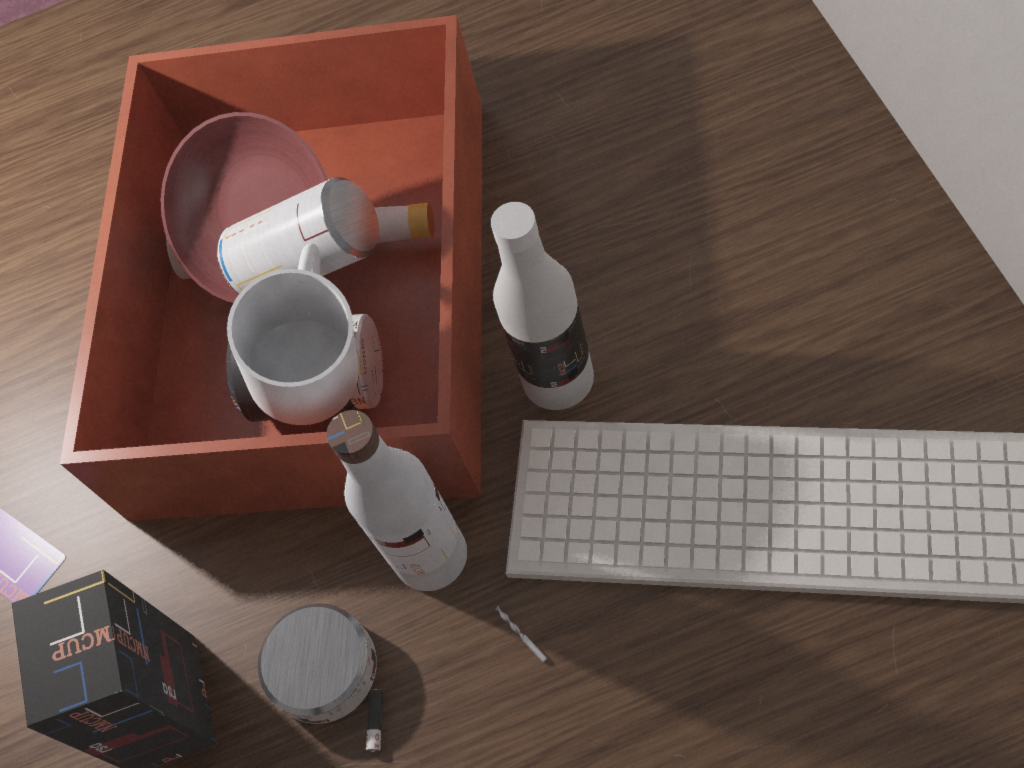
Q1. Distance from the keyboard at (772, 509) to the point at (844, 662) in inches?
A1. ~4.8 in

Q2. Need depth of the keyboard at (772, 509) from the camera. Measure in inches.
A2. ~37.7 in

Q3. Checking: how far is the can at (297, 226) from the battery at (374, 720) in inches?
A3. ~14.8 in

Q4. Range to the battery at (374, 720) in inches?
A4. ~37.0 in

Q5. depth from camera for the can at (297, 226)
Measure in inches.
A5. ~38.3 in

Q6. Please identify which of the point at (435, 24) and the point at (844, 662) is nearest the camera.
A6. the point at (844, 662)

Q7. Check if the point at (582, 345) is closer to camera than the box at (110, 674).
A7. no

